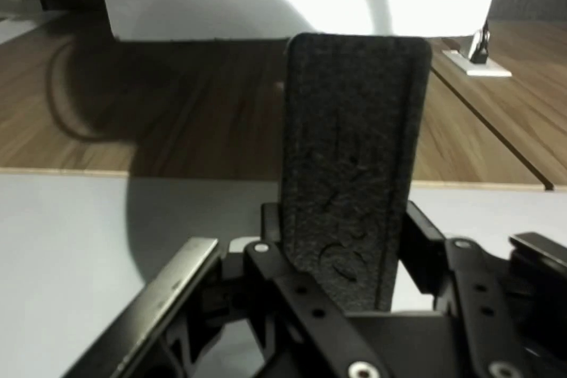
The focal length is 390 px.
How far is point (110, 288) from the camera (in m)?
0.303
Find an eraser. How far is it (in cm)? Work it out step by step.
Location: (357, 100)
Edges: (282, 170), (411, 176)
Apparent size = √((411 − 282)² + (176 − 170)²) = 129 px
Actual size ≈ 4.9 cm
Depth = focal length × actual size / apparent size = 390 × 4.9 / 129 = 14.8 cm
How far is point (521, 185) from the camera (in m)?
0.429
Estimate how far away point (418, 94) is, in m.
0.139
